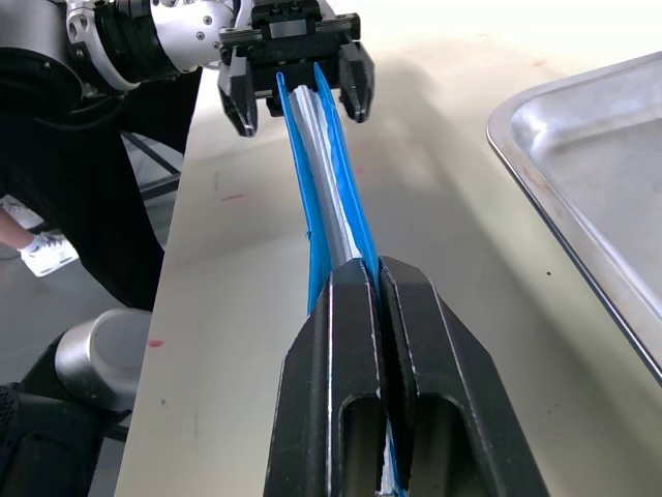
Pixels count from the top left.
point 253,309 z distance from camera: 203 mm
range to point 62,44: 278 mm
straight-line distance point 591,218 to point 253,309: 162 mm
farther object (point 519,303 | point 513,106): Point 513,106
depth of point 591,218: 182 mm
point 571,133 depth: 223 mm
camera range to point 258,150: 307 mm
